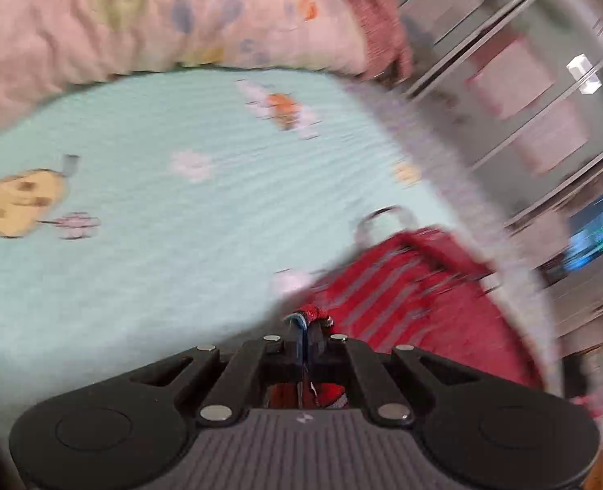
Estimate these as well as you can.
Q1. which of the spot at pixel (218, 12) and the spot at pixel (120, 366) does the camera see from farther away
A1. spot at pixel (218, 12)

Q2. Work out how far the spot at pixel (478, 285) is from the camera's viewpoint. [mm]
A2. 641

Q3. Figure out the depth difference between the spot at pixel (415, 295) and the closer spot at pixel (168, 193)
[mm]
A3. 114

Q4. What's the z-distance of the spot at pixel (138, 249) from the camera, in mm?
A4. 257

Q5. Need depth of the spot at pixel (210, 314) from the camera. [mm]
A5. 275

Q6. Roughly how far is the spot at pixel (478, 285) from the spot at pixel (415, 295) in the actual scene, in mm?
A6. 342

